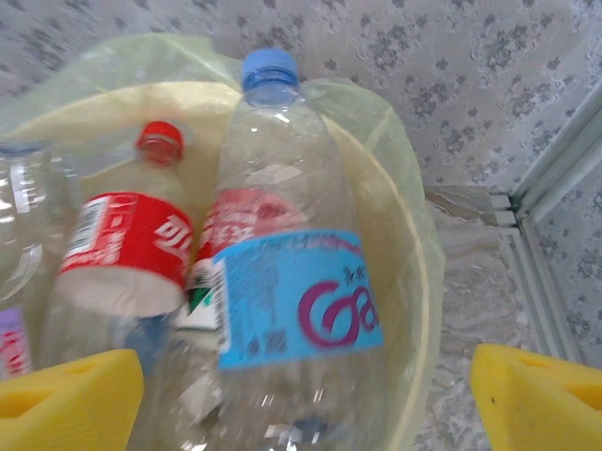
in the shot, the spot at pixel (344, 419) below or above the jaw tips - below
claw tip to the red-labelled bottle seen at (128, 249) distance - 12.1 centimetres
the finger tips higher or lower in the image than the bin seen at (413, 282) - lower
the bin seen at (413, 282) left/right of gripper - right
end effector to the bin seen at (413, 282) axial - 6.6 centimetres
